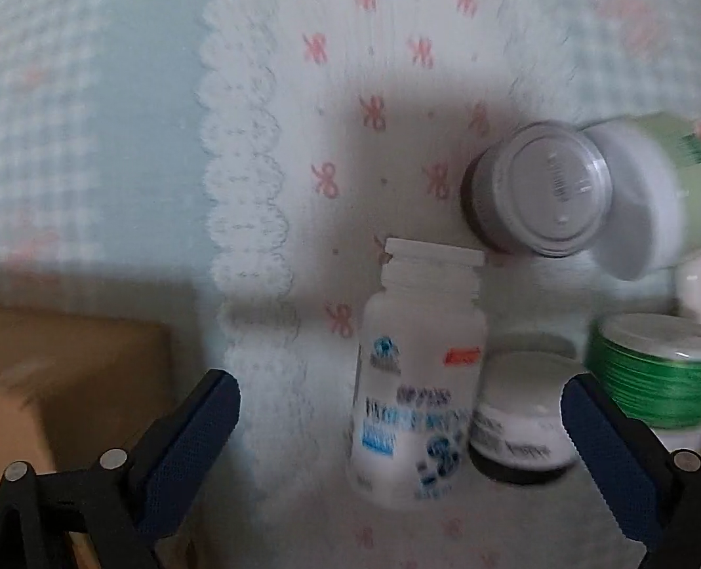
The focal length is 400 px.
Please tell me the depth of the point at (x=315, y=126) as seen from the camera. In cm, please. roughly 15.2 centimetres
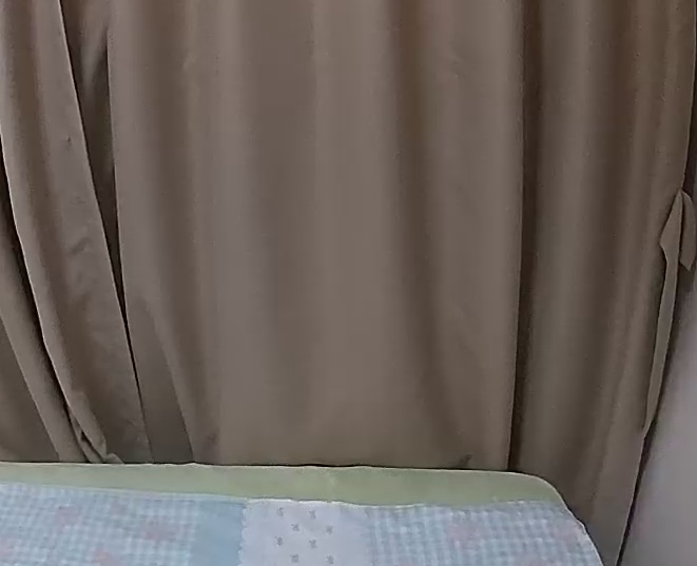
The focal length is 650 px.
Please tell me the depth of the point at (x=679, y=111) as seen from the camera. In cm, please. roughly 87.4 centimetres
